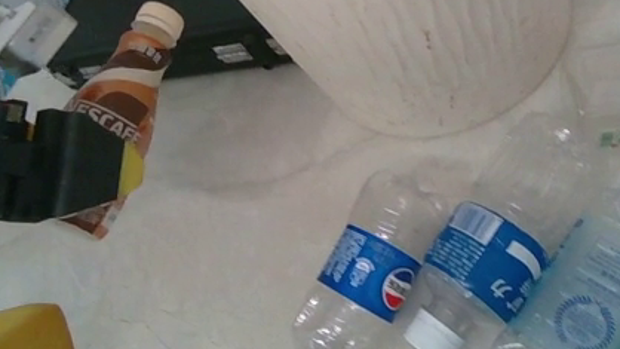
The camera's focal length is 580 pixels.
**Question:** Is the brown bottle farther left than the robot hand?
**Answer:** yes

**Question:** Would going 600 millimetres forward leave the gripper's fingertips short of the brown bottle?
**Answer:** no

